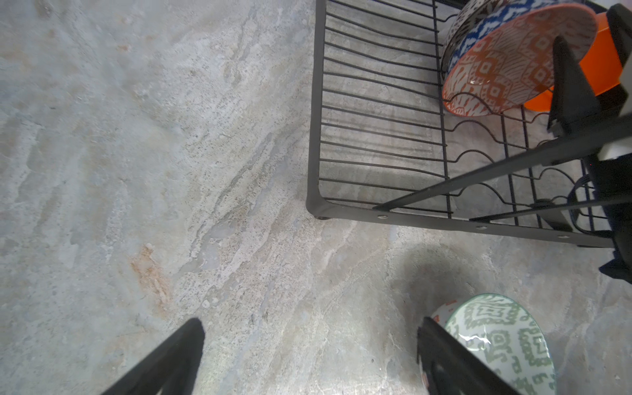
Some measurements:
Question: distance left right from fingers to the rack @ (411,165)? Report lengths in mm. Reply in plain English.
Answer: Measured sideways from the fingers, the position of the rack @ (411,165) is 116 millimetres right.

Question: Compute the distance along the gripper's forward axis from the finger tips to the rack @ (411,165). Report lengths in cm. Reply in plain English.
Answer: In the gripper's forward direction, the gap from the tips to the rack @ (411,165) measures 18.3 centimetres.

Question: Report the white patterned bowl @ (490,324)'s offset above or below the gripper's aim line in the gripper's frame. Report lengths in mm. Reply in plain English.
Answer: The TCP, moving up or down in the end effector's frame to center on the white patterned bowl @ (490,324), needs to go 111 millimetres down.

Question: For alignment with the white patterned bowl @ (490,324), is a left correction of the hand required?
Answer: No

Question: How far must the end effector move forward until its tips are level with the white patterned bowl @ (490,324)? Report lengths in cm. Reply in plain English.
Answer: In the pointing direction, the distance still to close between the jaws and the white patterned bowl @ (490,324) is 8.0 centimetres.

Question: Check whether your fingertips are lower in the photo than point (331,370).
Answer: No.

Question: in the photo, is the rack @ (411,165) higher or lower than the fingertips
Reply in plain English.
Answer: In the photo, the rack @ (411,165) appears higher than the fingertips.

